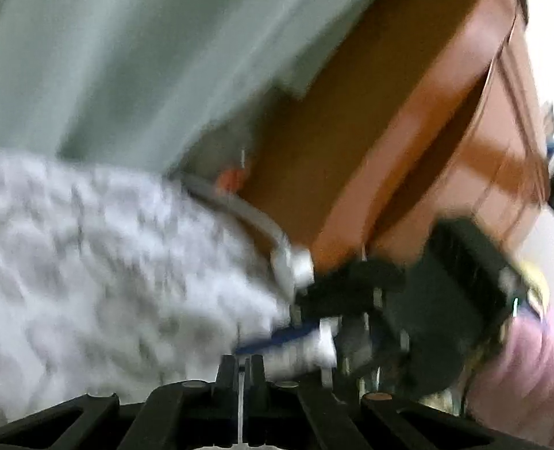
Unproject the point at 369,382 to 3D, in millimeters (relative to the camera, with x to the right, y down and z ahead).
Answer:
(60, 99, 257)

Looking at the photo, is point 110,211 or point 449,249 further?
point 110,211

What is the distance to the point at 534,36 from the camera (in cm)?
91.1

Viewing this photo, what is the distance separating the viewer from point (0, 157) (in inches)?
14.65

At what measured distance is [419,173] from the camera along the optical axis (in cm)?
59.9

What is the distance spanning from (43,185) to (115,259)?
0.115 meters

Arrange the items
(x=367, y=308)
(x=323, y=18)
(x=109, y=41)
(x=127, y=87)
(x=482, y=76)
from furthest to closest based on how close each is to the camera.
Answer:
(x=482, y=76) > (x=323, y=18) > (x=127, y=87) > (x=109, y=41) > (x=367, y=308)

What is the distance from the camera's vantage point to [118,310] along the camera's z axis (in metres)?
0.344

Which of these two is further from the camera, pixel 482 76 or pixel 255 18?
pixel 482 76

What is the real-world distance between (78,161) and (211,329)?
257 millimetres

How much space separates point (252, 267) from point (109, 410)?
0.458 meters

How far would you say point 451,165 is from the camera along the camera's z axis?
23.69 inches

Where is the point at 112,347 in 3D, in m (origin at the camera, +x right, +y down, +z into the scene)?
(-0.129, 0.095, 0.310)

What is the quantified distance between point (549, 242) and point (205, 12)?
2.183 metres

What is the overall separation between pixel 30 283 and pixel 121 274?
96 mm

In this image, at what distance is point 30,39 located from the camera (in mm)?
313

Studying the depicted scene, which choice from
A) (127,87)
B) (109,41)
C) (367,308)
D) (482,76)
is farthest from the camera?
(482,76)

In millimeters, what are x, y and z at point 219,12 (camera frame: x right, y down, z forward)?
(-56, -219, 402)

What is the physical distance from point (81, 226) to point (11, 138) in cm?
12.6

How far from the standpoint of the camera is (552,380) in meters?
0.308

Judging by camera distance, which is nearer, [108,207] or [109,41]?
[109,41]

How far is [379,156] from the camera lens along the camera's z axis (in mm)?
525

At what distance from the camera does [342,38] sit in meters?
0.530
